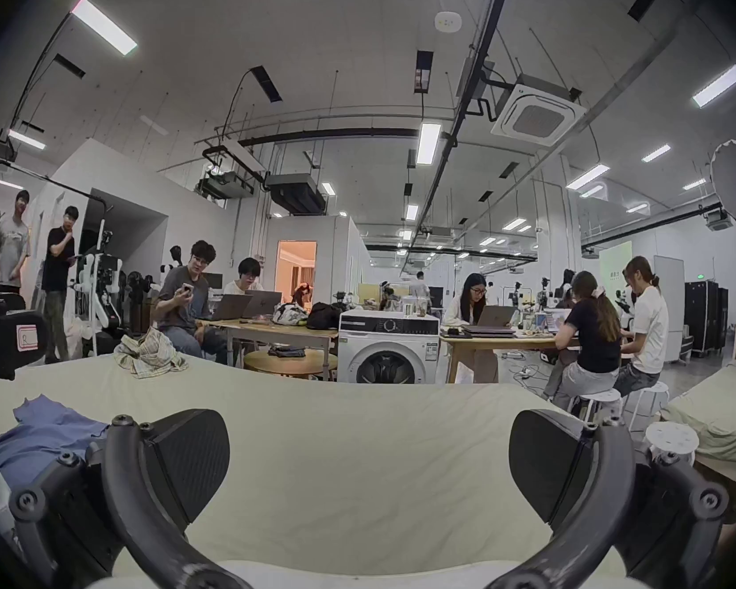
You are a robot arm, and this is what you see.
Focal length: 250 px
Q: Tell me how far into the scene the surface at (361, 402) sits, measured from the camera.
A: approx. 0.86 m
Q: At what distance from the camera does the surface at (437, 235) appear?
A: approx. 8.27 m
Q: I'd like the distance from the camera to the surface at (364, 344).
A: approx. 1.43 m
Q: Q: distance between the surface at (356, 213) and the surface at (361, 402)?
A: approx. 8.26 m
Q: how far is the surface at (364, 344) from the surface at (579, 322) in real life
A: approx. 1.31 m
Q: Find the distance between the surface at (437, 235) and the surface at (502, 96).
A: approx. 6.12 m
